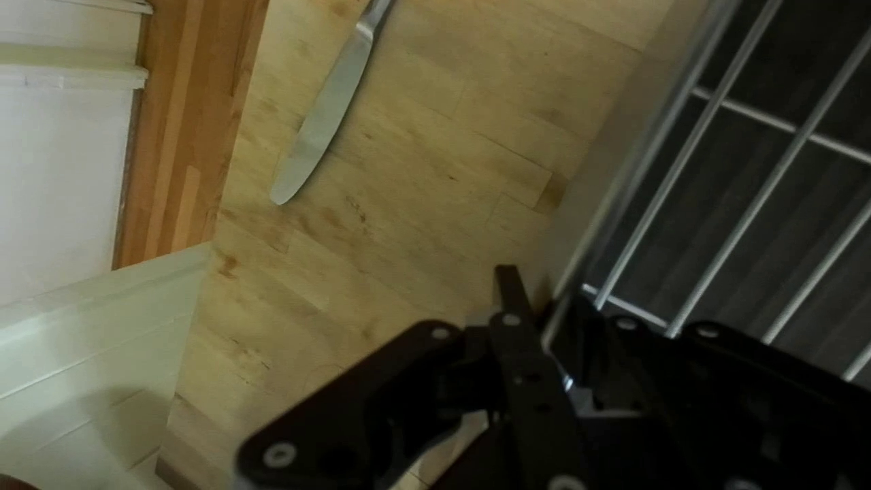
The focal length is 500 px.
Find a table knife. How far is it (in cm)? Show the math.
Location: (326, 122)
Edges: (318, 93), (348, 109)
Span in pixels = sqrt((348 - 318)^2 + (109 - 93)^2) = 34 px
Real span: about 2.2 cm
Depth = focal length * real span / span in pixels = 500 * 2.2 / 34 = 32.4 cm
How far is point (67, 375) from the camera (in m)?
0.607
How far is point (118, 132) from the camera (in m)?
1.559
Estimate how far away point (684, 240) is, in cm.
21.3
